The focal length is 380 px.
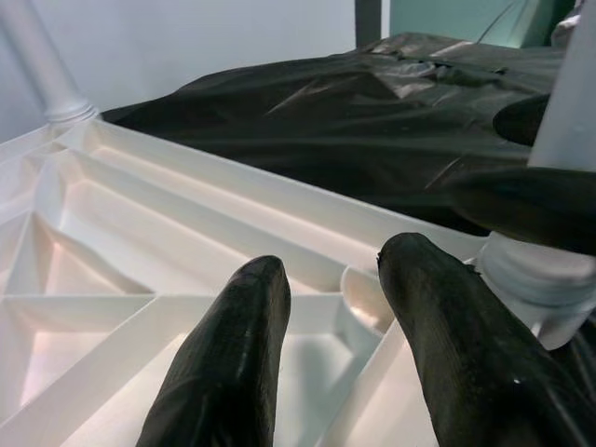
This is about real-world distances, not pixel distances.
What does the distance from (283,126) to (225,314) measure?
32.9cm

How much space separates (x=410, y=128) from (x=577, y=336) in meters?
0.228

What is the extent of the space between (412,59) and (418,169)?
285 mm

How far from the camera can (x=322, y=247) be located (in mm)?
227

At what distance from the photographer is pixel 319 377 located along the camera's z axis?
164 mm

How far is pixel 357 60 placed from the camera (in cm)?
53.4

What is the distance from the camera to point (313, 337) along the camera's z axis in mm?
179

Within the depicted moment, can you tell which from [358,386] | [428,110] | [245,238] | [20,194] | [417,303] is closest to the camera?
[417,303]

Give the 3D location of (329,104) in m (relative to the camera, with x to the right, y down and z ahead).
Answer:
(0.026, -0.126, 0.408)

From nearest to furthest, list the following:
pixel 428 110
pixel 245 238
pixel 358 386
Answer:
pixel 358 386 < pixel 245 238 < pixel 428 110

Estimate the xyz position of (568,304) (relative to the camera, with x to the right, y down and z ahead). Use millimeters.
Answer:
(102, 32, 147)

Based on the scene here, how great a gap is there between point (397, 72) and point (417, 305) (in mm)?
449

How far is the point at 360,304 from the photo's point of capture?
181mm

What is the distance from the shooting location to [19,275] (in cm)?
21.5

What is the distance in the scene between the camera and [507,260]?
0.501ft

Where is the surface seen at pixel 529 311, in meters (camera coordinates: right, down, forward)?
(0.090, 0.036, 0.153)

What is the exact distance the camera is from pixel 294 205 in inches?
9.69

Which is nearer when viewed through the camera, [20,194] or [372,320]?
[372,320]

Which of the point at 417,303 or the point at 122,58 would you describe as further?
the point at 122,58

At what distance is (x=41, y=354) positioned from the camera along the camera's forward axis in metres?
0.185

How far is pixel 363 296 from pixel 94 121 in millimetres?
315

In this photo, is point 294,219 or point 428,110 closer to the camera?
point 294,219

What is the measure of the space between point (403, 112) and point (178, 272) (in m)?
0.269
